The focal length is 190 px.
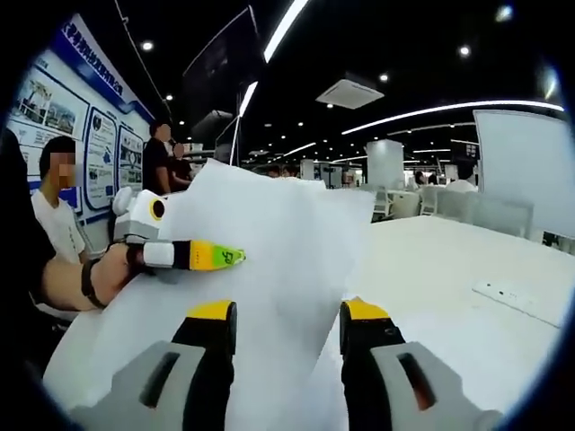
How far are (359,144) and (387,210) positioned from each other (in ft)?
8.408

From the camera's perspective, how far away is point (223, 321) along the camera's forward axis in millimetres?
83

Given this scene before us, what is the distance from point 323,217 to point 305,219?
0.016 m

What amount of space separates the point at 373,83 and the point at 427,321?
355.0cm

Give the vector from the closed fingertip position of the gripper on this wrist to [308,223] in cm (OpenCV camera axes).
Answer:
(0.7, -5.1, 3.5)

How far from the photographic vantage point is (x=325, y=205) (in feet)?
0.547

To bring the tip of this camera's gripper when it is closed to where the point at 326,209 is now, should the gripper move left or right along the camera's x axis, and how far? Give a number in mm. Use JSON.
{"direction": "right", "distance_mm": 23}

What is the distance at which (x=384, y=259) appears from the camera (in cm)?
34.6

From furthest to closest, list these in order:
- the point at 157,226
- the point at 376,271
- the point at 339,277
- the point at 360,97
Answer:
the point at 360,97 → the point at 376,271 → the point at 157,226 → the point at 339,277

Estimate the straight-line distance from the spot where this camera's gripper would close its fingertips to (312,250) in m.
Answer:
0.040

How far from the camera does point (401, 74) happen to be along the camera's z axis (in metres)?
2.020

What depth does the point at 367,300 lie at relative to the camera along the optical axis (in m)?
0.218

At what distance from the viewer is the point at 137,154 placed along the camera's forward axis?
2.254 metres

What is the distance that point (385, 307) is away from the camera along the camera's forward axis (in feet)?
0.646

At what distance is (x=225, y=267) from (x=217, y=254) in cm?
1.5

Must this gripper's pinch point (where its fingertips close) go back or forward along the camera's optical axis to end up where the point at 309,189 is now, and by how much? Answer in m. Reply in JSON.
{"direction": "forward", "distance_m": 0.047}

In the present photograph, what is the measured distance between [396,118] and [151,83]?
16.586 feet

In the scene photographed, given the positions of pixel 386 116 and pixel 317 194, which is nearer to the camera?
pixel 317 194

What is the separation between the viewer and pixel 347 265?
144 millimetres

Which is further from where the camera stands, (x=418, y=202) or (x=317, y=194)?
(x=418, y=202)

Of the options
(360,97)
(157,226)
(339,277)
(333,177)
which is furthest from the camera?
(333,177)

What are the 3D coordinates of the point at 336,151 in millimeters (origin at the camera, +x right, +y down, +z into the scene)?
(1313, -1804, 4770)

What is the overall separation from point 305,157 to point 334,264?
16.979 ft

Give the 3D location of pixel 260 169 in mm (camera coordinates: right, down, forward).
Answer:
(-765, -1364, 5124)

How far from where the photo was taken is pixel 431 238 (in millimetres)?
441

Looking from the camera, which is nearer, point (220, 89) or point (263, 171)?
point (220, 89)

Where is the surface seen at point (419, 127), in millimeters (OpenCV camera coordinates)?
(3626, -2520, 3850)
